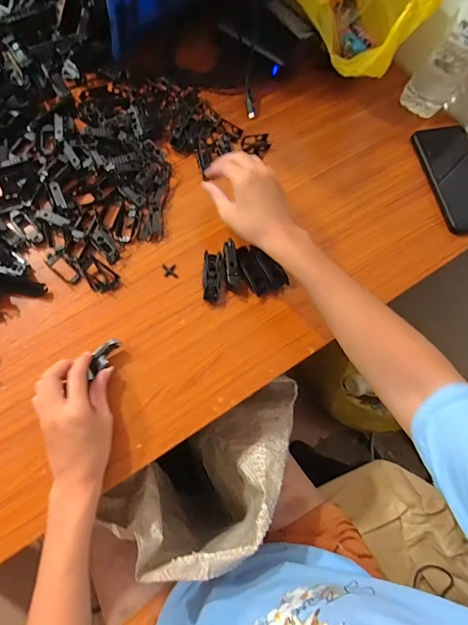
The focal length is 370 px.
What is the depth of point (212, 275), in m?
0.447
